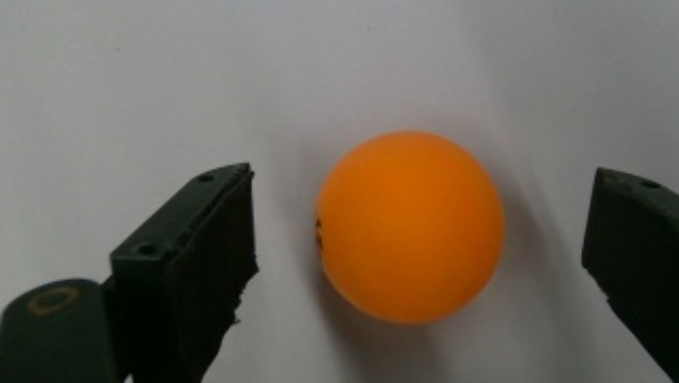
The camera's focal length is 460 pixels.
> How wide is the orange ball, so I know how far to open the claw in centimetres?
3.7 centimetres or so.
